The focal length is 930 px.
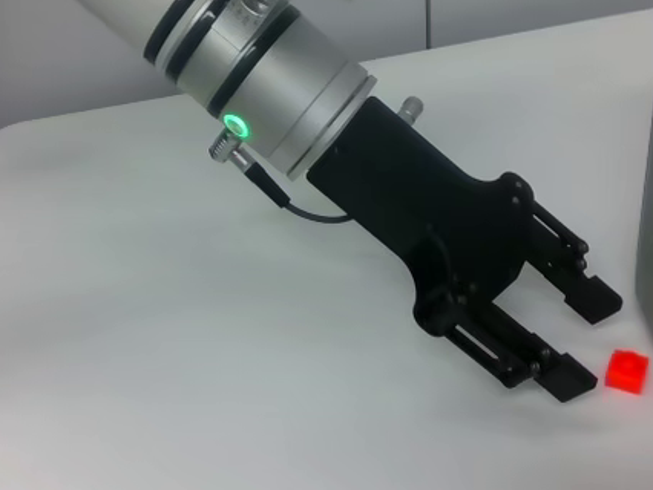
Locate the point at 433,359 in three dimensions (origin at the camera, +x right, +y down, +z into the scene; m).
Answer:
(0.049, 0.053, 0.435)

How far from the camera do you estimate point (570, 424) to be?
0.40 meters

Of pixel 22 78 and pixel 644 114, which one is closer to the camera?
pixel 644 114

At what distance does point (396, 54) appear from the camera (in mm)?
680

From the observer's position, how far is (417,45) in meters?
0.68

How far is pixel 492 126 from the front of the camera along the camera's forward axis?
0.57 m

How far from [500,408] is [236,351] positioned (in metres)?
0.13

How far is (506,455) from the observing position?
0.39 meters

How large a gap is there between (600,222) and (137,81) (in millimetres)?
342

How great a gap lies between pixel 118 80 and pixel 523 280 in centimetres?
34.0

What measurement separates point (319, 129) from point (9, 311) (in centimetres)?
22.8

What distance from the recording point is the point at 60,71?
0.65 meters

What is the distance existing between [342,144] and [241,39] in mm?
56

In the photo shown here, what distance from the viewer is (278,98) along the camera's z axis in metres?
0.35

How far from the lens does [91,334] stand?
0.47 meters

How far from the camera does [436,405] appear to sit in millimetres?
415

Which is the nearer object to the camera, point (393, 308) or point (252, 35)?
point (252, 35)

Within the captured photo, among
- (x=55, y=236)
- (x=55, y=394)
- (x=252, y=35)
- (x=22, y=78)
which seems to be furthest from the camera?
(x=22, y=78)

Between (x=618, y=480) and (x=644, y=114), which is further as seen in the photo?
(x=644, y=114)

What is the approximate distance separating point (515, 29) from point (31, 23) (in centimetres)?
34.3

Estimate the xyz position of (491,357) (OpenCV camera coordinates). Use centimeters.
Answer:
(6.9, 4.7, 39.1)

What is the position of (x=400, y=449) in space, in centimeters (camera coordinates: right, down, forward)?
(3.2, 8.7, 39.8)

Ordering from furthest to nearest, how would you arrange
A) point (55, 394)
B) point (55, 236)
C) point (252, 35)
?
point (55, 236), point (55, 394), point (252, 35)
